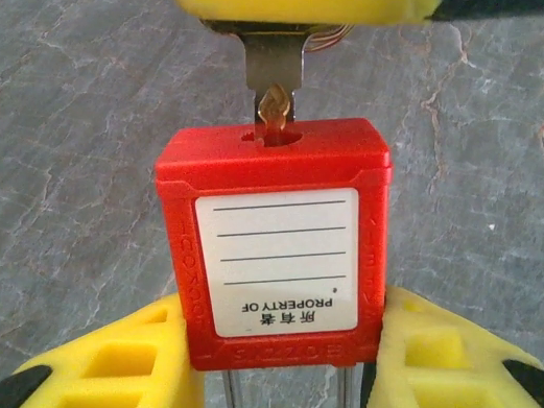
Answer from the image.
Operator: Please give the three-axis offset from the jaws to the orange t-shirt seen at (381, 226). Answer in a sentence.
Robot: I don't see an orange t-shirt.
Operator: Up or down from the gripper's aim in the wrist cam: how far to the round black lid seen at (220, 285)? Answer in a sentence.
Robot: I can't answer that: there isn't a round black lid in the photo.
Operator: At which pixel can you see the red padlock, and how far away, in inches?
Robot: (272, 236), 3 inches
